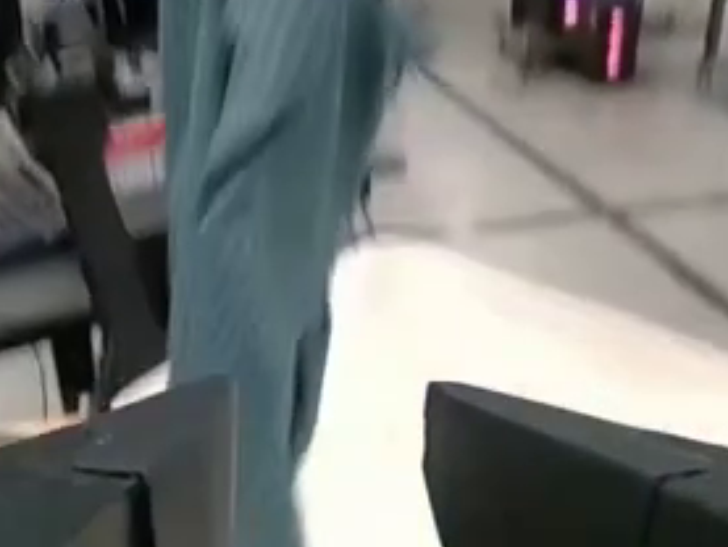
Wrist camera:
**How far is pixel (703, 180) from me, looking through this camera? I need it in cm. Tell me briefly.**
Pixel (703, 180) lies at roughly 389.4cm from the camera.

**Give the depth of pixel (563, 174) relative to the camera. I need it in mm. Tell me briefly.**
Pixel (563, 174) has a depth from the camera of 3939mm.

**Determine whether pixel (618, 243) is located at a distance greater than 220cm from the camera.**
yes

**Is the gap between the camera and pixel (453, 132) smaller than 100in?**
no

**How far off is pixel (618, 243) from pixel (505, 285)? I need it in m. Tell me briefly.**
Measured in 3D, the distance from pixel (505, 285) to pixel (618, 243) is 2.798m.

